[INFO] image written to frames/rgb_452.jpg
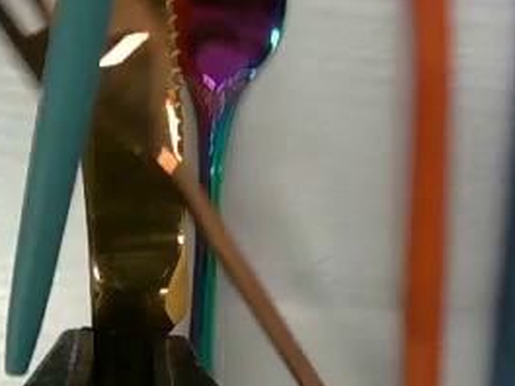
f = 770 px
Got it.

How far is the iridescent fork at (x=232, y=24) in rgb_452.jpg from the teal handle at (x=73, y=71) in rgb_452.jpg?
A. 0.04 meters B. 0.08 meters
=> A.
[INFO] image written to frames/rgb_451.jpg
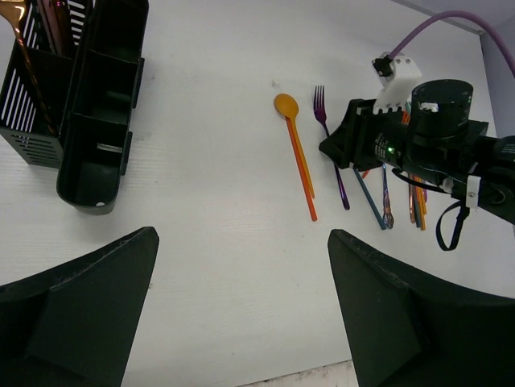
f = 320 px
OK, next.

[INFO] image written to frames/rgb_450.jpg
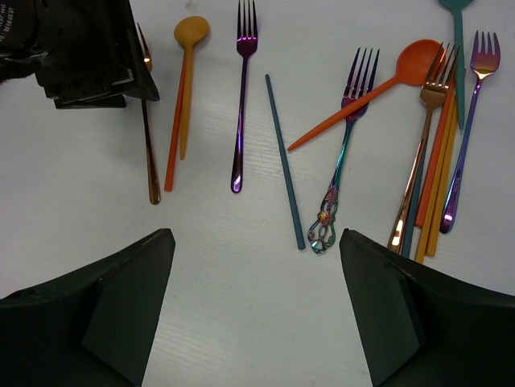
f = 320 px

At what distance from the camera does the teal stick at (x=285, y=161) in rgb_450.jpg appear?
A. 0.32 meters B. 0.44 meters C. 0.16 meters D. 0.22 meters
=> A.
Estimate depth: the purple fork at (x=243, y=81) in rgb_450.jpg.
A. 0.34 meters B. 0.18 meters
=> A.
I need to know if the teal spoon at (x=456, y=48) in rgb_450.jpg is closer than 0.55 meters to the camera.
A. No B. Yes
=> B.
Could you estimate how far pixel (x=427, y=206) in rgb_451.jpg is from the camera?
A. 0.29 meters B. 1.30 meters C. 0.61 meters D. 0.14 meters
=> C.
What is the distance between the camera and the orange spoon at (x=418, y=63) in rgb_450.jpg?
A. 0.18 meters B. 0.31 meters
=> B.
